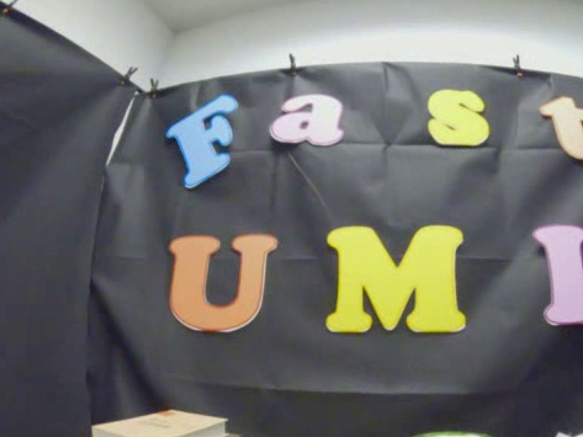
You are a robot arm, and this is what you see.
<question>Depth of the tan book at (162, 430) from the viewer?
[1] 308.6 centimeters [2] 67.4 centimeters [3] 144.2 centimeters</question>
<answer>[2]</answer>
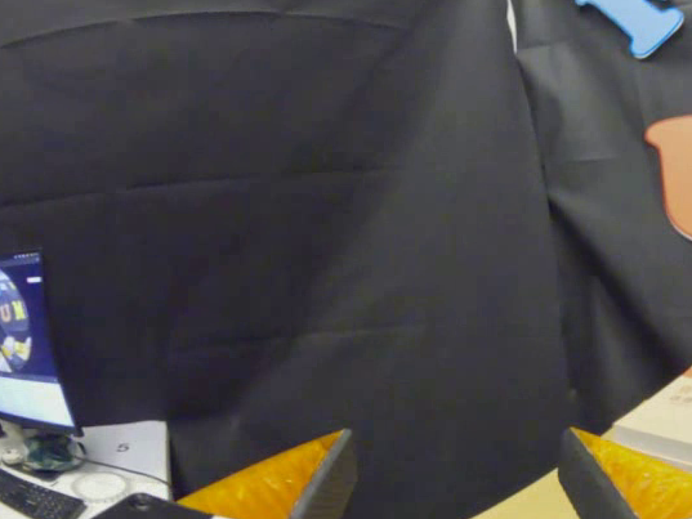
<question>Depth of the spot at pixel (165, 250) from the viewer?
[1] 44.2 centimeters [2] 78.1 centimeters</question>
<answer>[2]</answer>
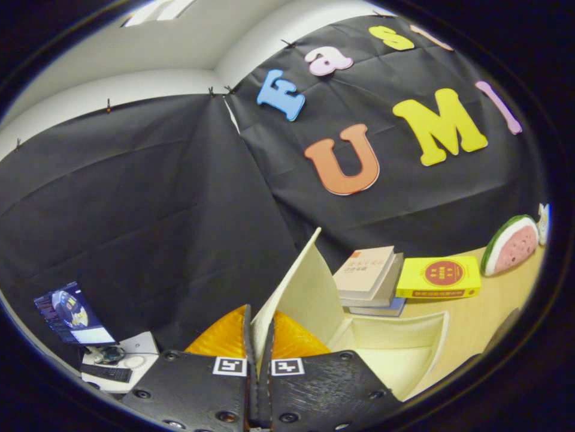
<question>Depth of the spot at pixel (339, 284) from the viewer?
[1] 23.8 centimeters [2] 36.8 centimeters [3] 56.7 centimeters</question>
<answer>[3]</answer>
